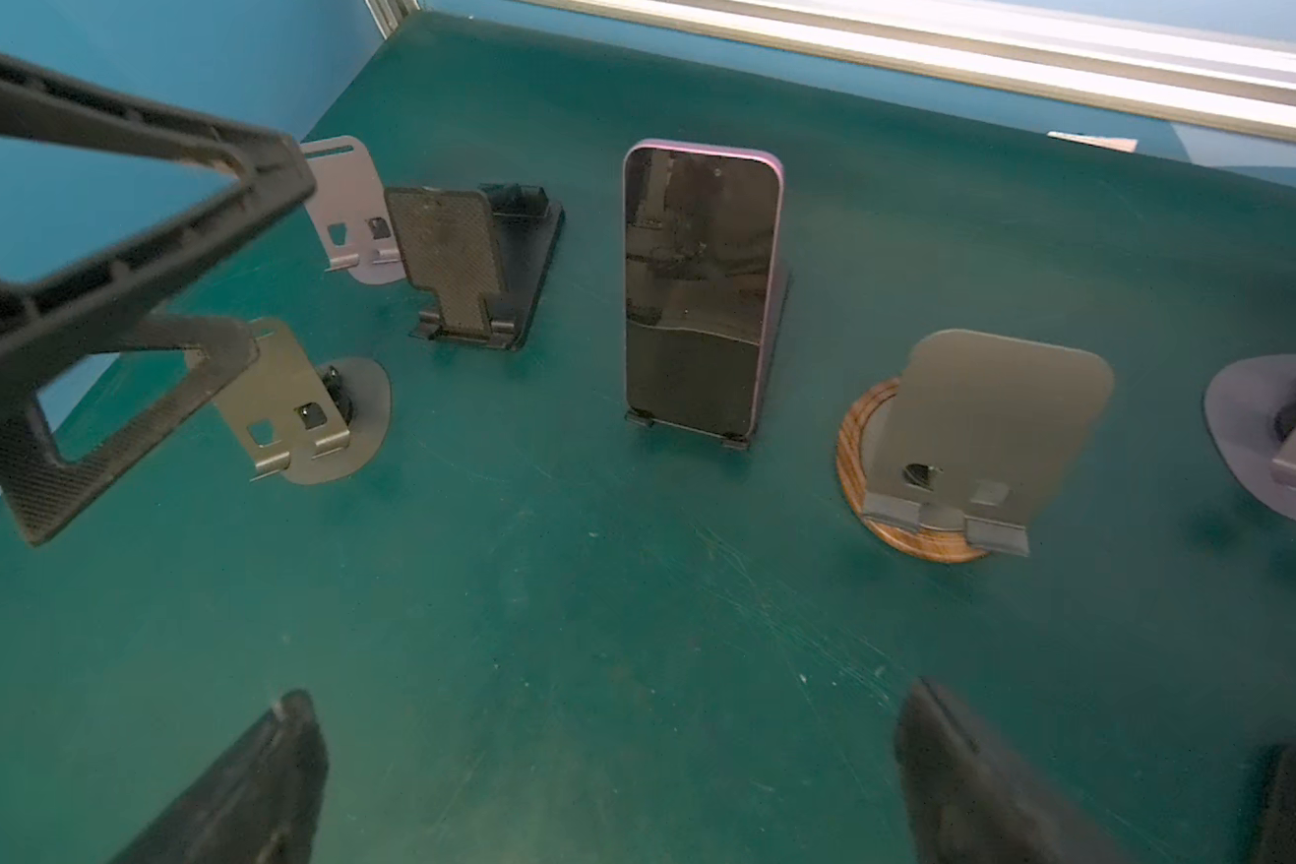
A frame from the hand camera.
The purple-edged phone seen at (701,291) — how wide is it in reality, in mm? 75 mm
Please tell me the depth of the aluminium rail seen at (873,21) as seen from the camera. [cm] 39.6 cm
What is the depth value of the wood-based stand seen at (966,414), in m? 0.267 m
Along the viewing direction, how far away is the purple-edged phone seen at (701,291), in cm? 32.2 cm
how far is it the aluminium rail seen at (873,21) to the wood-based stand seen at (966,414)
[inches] 9.6 in
